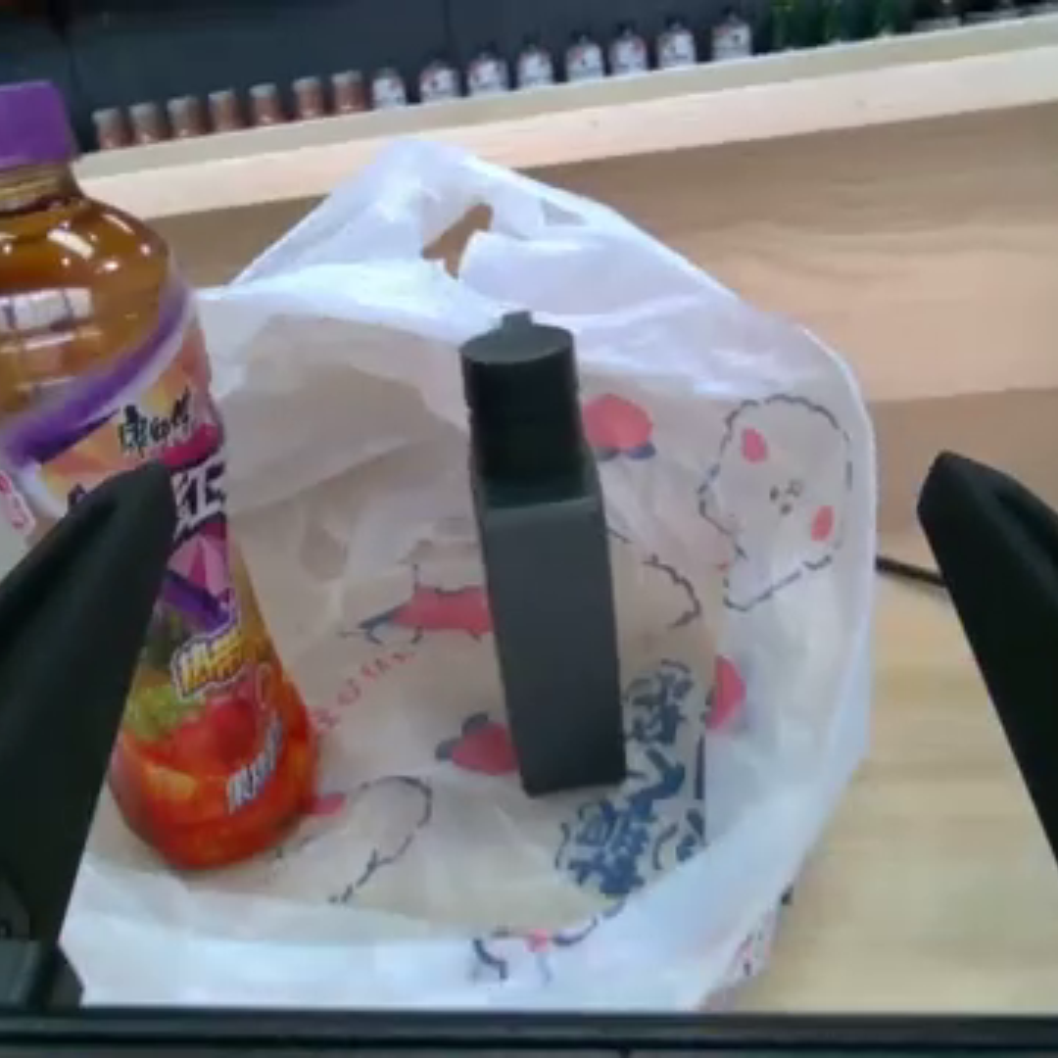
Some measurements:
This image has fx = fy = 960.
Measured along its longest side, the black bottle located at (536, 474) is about 142 mm.
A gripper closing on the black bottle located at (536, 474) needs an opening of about 33 mm.
